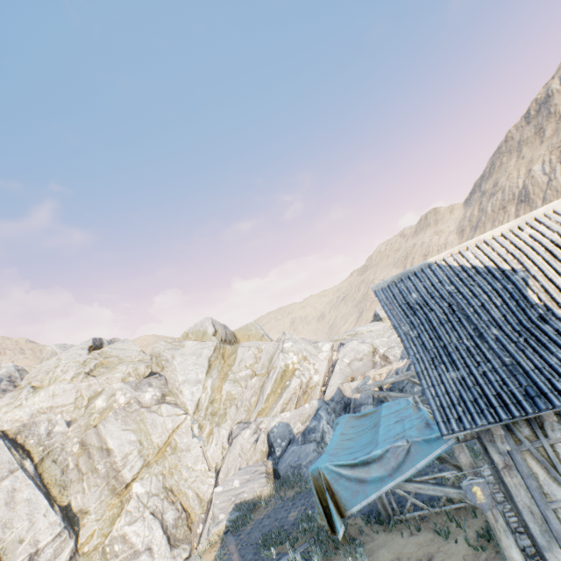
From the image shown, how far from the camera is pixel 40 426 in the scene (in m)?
22.7

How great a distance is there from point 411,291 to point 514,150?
327 ft

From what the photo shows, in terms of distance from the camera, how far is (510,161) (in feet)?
248

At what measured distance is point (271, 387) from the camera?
21.0m

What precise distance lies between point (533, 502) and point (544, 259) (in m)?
4.49

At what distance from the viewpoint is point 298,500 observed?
1172 cm

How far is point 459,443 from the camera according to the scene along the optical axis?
5539 millimetres

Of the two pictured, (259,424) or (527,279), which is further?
(259,424)

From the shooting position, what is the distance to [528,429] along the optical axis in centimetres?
472

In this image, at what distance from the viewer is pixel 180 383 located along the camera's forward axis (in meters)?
24.3

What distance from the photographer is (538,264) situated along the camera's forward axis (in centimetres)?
586

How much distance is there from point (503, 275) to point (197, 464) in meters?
22.5

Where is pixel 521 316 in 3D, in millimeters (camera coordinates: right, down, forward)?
(4661, 702, 5414)

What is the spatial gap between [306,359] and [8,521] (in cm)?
2196

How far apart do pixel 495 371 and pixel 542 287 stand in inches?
83.5

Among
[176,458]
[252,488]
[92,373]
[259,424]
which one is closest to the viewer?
[252,488]

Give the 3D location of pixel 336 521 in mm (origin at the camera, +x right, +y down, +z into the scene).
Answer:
(1183, 5113, 5961)

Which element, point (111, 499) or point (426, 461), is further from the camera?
point (111, 499)

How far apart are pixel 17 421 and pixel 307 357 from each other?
23.7 m

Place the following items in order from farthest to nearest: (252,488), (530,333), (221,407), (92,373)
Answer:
(92,373) > (221,407) > (252,488) > (530,333)

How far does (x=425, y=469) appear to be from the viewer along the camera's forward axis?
10227 mm

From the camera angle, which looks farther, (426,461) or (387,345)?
(387,345)

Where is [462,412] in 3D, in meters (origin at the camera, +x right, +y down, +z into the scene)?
(3.11, 2.25, 4.79)
